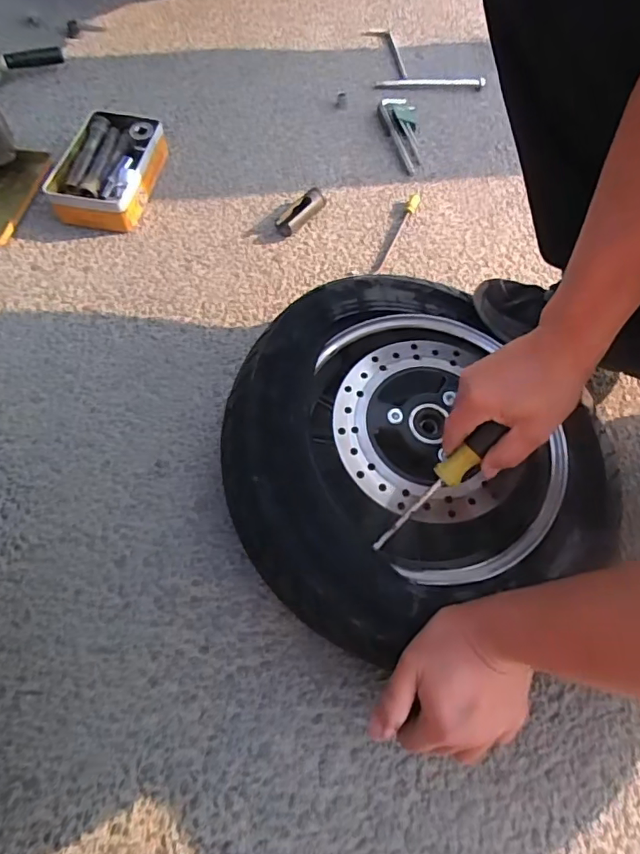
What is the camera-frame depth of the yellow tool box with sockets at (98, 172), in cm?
68.5
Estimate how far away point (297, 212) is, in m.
0.677
